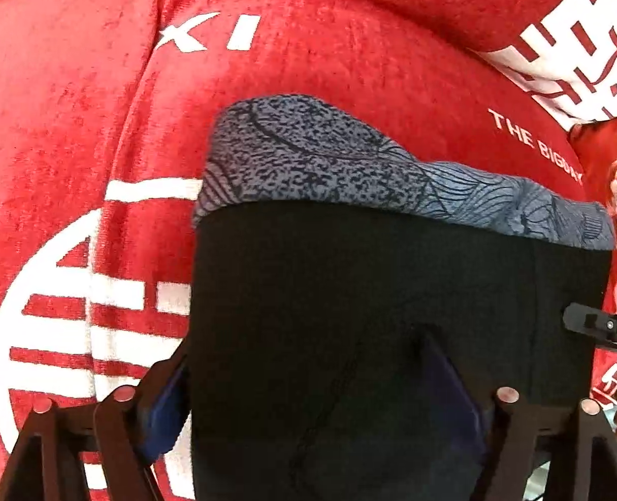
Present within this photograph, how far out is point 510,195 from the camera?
12.9cm

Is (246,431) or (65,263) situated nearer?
(246,431)

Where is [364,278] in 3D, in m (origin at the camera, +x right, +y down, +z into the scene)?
(0.017, 0.009, 0.095)

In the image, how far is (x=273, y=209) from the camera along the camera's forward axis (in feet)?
0.294

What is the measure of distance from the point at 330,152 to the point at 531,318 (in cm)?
13.5

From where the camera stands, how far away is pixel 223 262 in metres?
0.088

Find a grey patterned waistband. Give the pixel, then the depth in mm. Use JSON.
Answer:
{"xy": [338, 159], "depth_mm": 91}

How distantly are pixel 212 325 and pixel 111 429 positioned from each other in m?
0.041

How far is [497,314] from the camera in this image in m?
0.123

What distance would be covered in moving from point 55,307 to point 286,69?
0.221 meters

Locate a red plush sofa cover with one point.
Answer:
[59, 103]

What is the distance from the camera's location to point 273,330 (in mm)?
84

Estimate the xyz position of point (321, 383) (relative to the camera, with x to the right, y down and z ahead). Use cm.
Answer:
(0.4, 3.8, 8.5)

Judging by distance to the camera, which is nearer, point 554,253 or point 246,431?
point 246,431

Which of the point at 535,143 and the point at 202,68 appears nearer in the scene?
the point at 202,68

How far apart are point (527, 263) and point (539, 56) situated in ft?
1.066

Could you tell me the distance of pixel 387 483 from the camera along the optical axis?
0.085 meters

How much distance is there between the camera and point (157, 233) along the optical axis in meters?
0.163

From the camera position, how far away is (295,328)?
0.085m

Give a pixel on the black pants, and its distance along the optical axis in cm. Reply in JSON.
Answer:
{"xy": [364, 306], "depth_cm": 9.4}
